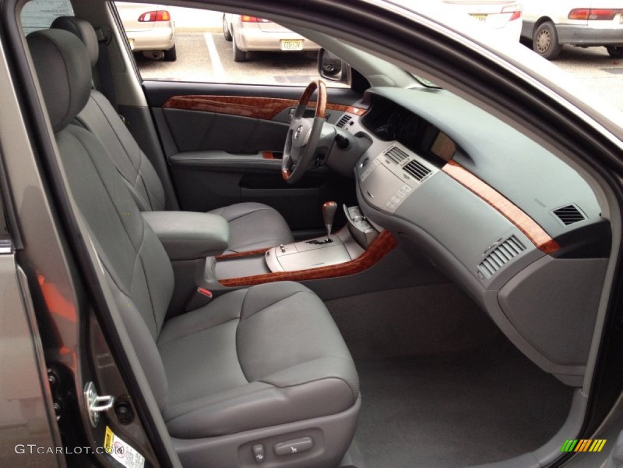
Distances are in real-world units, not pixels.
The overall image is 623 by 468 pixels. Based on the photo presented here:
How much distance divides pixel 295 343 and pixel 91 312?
2.32ft

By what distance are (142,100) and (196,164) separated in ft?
1.29

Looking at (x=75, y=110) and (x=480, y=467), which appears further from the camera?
(x=480, y=467)

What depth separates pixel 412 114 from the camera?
226cm

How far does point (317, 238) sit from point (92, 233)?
55.1 inches

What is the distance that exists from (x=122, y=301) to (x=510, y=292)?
0.93 m

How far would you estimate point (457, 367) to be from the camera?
2.26m

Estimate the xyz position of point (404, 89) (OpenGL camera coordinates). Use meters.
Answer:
(0.37, 0.58, -2.49)

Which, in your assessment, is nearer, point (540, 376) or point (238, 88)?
point (540, 376)

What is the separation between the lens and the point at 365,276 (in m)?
2.31

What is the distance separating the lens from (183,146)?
3.07 meters

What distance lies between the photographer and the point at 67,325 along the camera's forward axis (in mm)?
936

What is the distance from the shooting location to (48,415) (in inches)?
36.7

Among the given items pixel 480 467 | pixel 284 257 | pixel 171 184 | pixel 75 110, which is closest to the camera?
pixel 75 110

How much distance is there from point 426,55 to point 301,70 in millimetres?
2728

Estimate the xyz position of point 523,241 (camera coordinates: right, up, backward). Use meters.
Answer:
(0.53, -0.02, -1.55)

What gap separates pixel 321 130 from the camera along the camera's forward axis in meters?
2.33

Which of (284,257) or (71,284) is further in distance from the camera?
(284,257)

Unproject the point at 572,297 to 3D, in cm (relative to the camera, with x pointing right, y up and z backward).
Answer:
(62, -15, -147)

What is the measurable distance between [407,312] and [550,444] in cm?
88

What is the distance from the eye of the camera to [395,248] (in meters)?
2.27

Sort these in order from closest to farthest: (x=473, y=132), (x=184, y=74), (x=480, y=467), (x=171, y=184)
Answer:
(x=480, y=467) → (x=473, y=132) → (x=171, y=184) → (x=184, y=74)

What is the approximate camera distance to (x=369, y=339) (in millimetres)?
2342
